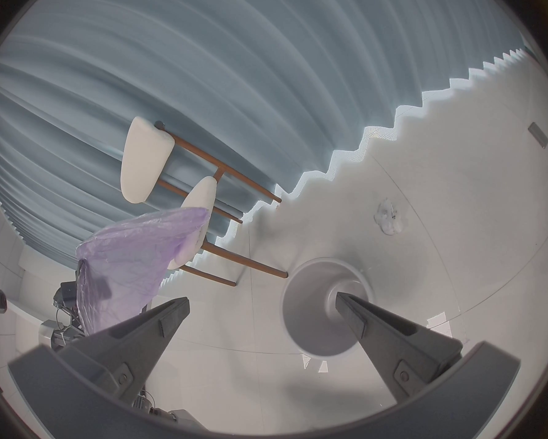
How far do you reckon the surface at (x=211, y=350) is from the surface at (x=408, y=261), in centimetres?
Approximately 115.6 centimetres.
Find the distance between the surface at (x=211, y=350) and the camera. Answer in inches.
31.3 inches from the camera.
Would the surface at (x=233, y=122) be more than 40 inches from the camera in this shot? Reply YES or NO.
NO.
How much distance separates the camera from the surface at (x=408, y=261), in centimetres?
40.7 centimetres.
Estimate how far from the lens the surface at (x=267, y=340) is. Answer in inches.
Maybe 24.0 inches.
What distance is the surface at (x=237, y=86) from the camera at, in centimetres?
The surface at (x=237, y=86) sits about 41.9 centimetres away.
